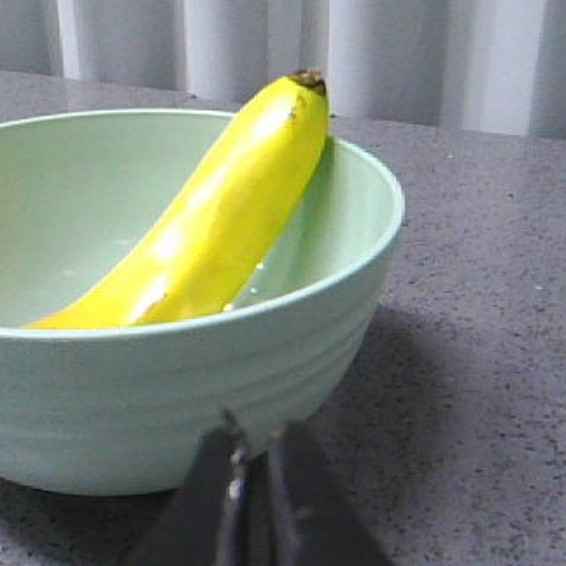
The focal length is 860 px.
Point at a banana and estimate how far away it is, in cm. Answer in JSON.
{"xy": [198, 253], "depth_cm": 32.6}
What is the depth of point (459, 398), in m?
0.348
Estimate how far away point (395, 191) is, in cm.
29.2
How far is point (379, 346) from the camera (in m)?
0.385
